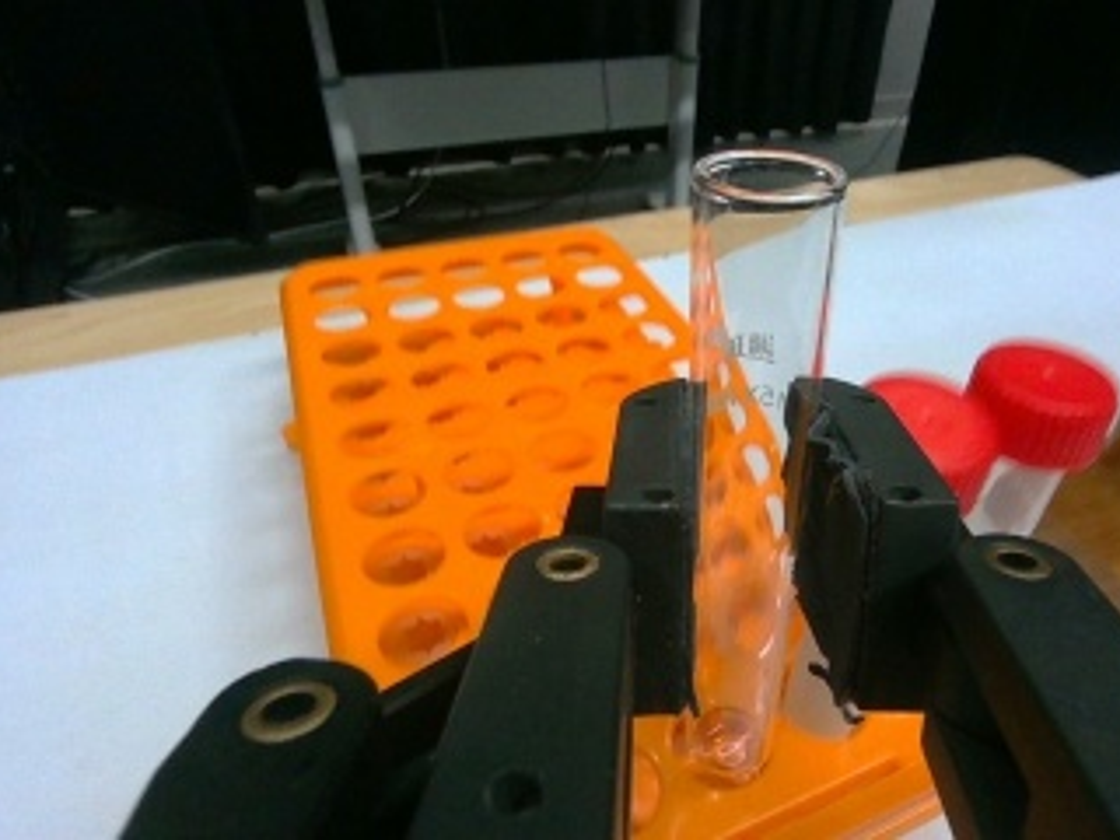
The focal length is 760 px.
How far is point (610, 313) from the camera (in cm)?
26.7
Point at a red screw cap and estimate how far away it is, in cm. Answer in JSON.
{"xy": [1048, 393], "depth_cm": 10.9}
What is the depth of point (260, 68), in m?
1.759
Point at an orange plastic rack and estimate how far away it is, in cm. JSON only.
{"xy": [477, 344], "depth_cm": 24.1}
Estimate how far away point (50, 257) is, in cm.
149.0
